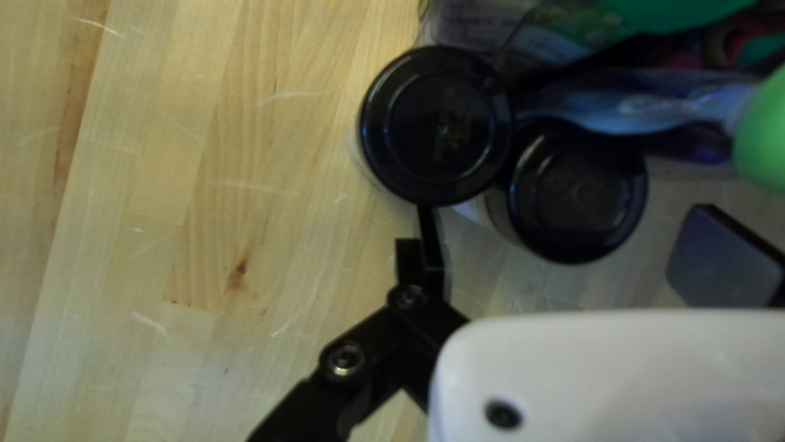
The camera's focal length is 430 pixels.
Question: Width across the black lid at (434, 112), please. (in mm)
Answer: 43 millimeters

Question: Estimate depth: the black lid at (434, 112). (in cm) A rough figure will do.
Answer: 12 centimeters

